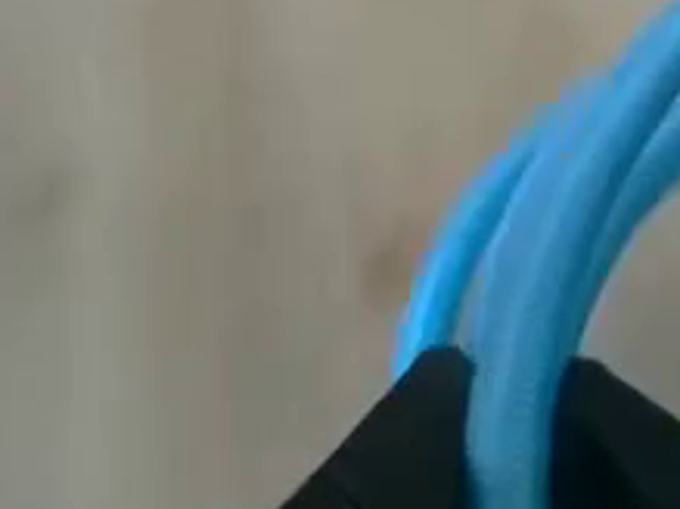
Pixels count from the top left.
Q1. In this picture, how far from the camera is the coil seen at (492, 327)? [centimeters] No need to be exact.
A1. Roughly 9 centimeters

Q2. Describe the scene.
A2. A bundle of bright blue cord or cable curves down the right side of the view, between dark gripper fingers at the bottom. Behind it is a pale, beige-grey surface that looks like wood. The whole picture is rather blurry.

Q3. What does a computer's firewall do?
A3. Filters network traffic

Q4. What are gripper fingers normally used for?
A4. They are used to grasp and hold objects.

